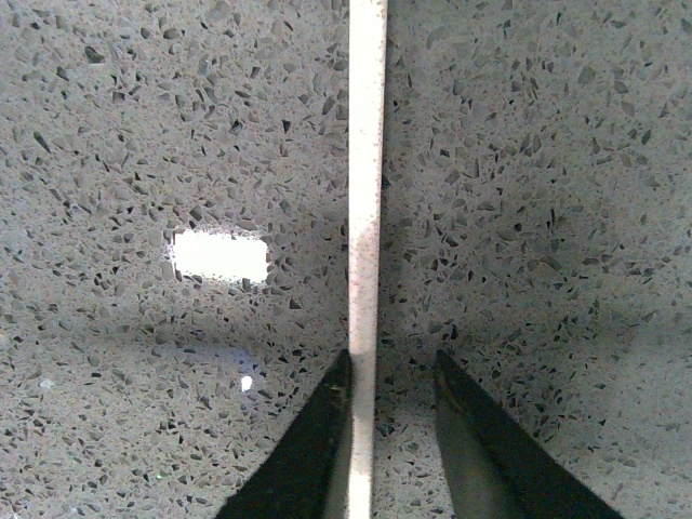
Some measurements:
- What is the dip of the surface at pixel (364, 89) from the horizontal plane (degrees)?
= 2
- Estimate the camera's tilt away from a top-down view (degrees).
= 16
